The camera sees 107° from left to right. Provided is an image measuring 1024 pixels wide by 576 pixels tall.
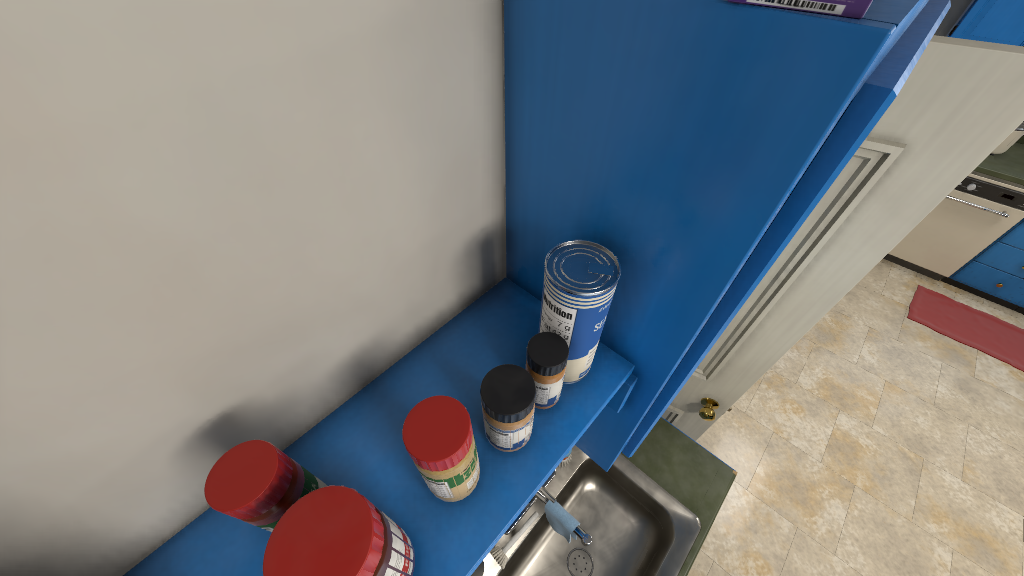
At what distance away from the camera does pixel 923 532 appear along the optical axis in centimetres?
191.8

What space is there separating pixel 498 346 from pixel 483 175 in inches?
8.74

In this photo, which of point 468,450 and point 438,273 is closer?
point 468,450

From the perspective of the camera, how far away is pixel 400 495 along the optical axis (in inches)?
15.41

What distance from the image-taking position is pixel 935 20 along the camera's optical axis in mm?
331

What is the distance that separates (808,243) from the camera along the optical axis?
0.85 metres

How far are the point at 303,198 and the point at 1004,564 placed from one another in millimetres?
3285

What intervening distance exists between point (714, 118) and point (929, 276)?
14.127ft

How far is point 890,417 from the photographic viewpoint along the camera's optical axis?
2313 mm

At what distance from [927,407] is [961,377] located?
16.86 inches

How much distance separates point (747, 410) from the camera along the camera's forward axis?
2.34 meters

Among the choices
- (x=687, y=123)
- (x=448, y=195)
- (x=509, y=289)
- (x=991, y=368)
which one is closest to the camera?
(x=687, y=123)

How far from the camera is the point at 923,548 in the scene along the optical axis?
1.87 m

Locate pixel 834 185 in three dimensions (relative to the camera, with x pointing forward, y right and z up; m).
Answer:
(0.755, 0.642, 0.204)

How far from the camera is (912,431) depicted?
2.26m

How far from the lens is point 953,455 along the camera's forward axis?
216.7 centimetres

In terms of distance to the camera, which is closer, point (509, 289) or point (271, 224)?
point (271, 224)

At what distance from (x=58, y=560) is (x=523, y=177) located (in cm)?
52.4

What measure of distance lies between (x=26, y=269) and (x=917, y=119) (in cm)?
106.8

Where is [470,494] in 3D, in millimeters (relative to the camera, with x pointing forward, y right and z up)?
(392, -43, -214)

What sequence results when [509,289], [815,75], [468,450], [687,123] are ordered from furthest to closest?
[509,289] > [468,450] > [687,123] > [815,75]

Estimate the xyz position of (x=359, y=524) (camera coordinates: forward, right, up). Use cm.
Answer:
(24.8, -10.0, -15.5)
